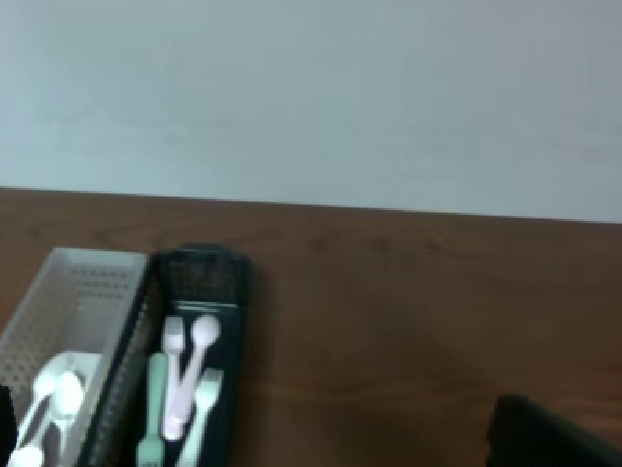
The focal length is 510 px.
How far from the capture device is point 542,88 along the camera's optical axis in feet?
2.278

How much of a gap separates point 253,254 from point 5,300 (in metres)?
0.353

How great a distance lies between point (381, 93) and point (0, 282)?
0.594 meters

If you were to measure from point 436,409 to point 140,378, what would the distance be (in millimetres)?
333

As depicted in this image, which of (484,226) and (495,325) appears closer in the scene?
(495,325)

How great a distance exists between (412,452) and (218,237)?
0.403 metres

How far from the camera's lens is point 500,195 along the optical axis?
0.810 m

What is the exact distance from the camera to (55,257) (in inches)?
23.30

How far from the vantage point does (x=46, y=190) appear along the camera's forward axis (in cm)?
83.3

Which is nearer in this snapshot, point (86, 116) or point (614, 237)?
point (86, 116)

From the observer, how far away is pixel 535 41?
0.654 metres

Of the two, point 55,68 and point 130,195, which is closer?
point 55,68

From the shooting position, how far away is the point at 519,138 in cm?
74.4

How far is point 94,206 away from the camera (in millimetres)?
814

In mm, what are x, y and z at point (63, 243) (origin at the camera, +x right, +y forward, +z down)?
(-381, 742, 16)

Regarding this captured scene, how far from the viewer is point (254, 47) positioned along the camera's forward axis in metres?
0.658

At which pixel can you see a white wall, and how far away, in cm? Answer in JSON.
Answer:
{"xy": [253, 88], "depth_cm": 69.7}

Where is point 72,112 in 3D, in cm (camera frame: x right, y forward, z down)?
(-35.8, 72.7, -18.3)
